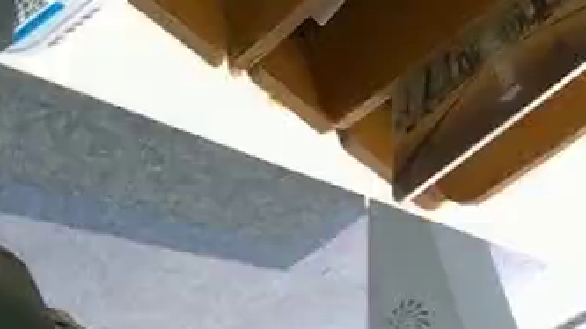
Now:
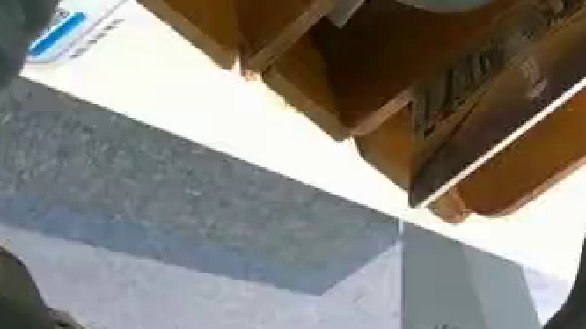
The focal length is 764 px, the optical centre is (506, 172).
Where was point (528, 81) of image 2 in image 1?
[503, 85]
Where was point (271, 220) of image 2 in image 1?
[235, 196]
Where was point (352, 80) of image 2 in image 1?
[336, 80]
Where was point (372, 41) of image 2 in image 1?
[352, 39]
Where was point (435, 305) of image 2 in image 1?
[401, 280]
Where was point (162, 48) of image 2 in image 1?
[137, 34]
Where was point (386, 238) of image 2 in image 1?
[351, 213]
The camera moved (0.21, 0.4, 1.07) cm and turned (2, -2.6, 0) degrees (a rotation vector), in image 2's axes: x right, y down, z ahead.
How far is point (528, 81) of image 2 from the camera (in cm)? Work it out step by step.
Same point in image 1: (503, 85)
Lens distortion: small
With the camera's turn undone = (503, 85) rotated by (-2, 2.6, 0) degrees = (538, 112)
Shift in y = 112 - 81 = 31 px
Pixels from centre = 112 - 172 = -60 px
Depth = (focal length · move down - pixels from centre · move ahead) / shift = (764 · 0.4 - (-60) · 1.07) / 31 = (305.6 - (-64.2)) / 31 = 369.8 / 31 = 11.9 cm
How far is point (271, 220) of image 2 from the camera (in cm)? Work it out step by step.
Same point in image 1: (235, 196)
Lens distortion: small
With the camera's turn undone = (235, 196) rotated by (-2, 2.6, 0) degrees = (273, 222)
Shift in x = 273 - 271 = 2 px, too small to triangulate
Depth ≈ 181.3 cm
